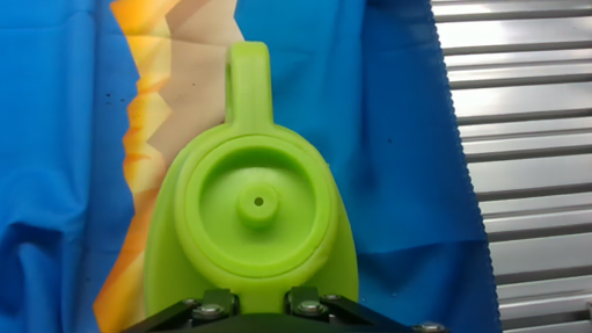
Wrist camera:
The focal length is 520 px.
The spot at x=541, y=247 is 0.0 in above the table.
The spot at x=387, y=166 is 0.0 in above the table.
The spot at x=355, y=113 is 0.8 in above the table.
